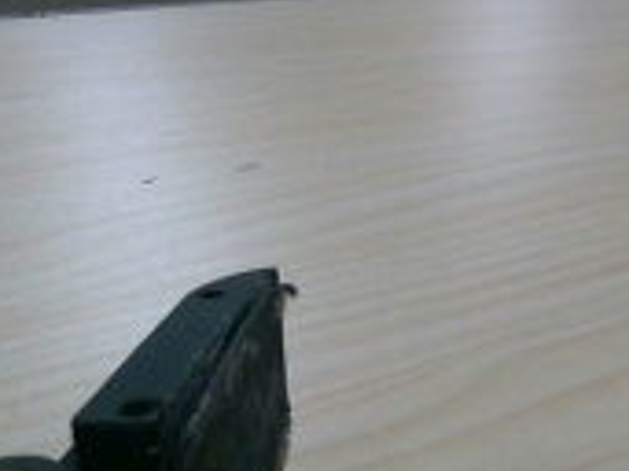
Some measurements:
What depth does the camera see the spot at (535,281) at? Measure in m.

Around 0.225 m.

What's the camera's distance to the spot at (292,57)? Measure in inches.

Around 15.3 in.

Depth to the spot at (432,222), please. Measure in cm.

Around 25.4 cm.

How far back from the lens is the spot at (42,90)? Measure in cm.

Around 35.0 cm.

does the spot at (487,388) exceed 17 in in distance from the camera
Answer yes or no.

No.

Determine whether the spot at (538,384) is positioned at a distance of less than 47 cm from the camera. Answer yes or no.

Yes.

